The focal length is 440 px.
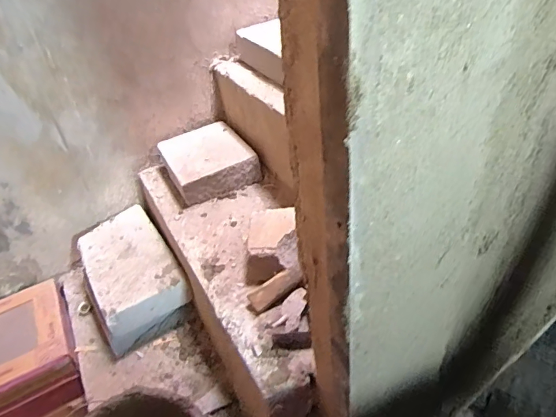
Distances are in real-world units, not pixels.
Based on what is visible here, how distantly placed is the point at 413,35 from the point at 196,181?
0.826 m

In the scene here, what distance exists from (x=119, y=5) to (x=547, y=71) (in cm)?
88.5

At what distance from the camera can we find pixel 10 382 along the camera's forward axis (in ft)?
3.274

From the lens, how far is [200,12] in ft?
3.666

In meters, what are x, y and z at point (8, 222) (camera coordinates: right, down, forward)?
(-0.710, 0.037, 1.139)

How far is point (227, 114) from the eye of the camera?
4.055ft

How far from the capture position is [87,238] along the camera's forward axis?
3.890ft

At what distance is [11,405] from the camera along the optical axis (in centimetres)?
103.4

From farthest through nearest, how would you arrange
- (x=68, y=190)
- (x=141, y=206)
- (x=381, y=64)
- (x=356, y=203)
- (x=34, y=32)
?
(x=141, y=206) > (x=68, y=190) > (x=34, y=32) > (x=356, y=203) > (x=381, y=64)

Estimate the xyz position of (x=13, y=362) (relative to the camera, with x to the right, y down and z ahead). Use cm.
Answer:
(-64.2, 37.5, 104.8)

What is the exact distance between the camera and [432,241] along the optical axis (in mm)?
415

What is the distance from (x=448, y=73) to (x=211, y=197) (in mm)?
833

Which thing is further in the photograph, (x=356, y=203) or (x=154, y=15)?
(x=154, y=15)

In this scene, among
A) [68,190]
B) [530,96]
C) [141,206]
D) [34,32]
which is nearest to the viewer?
[530,96]

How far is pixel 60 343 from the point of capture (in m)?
1.069

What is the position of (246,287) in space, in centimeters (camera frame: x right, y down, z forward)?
(-5.9, 14.7, 81.6)

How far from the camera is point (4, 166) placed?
1.055 metres

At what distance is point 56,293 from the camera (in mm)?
1175

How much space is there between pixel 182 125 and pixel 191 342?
60.1 cm

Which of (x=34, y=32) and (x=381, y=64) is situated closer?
(x=381, y=64)

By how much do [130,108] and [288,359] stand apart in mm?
769

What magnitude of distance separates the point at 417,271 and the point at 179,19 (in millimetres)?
923

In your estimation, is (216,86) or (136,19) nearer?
(136,19)
